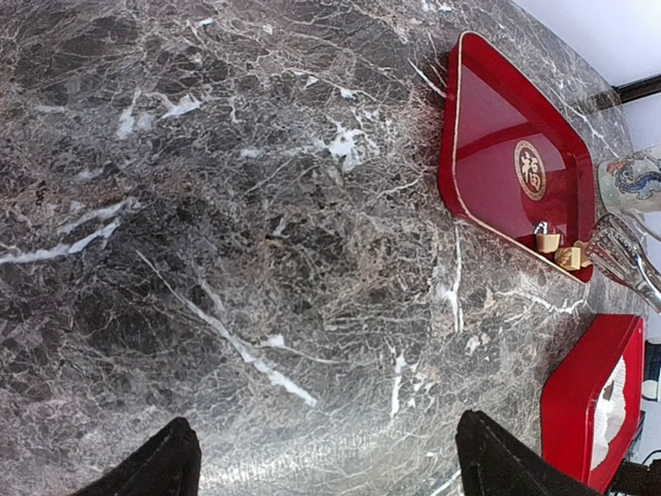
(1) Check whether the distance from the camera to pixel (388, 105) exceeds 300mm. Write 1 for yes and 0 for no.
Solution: 0
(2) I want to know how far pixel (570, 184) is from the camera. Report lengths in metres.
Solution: 0.317m.
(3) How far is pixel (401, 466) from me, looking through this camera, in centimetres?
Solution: Around 19.6cm.
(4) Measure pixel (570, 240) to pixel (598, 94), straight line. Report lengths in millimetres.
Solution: Around 345mm, point to point.
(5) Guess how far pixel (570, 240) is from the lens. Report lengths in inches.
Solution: I'd estimate 12.0in.
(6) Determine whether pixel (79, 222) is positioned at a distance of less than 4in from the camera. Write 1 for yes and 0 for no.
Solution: 0
